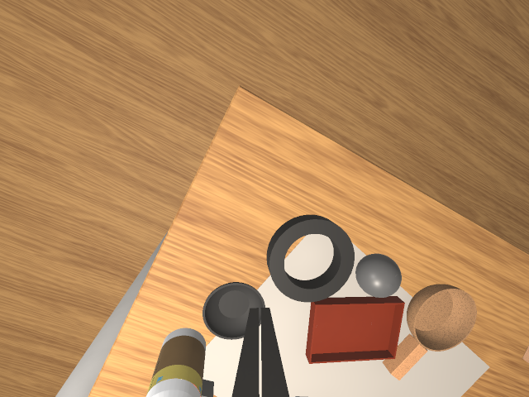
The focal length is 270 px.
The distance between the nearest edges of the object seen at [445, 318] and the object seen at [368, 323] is 0.006 meters.
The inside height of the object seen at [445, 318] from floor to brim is 0.028 meters.
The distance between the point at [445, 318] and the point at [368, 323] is 0.124 meters.
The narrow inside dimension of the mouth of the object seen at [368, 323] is 0.087 meters.
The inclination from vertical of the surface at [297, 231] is 90 degrees.
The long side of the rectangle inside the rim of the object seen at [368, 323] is 0.130 meters.
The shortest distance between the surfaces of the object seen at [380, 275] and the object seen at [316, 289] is 0.007 meters.
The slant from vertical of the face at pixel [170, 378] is 0 degrees.
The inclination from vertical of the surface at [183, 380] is 0 degrees.
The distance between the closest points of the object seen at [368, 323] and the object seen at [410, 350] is 0.007 meters.
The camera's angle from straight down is 14 degrees.
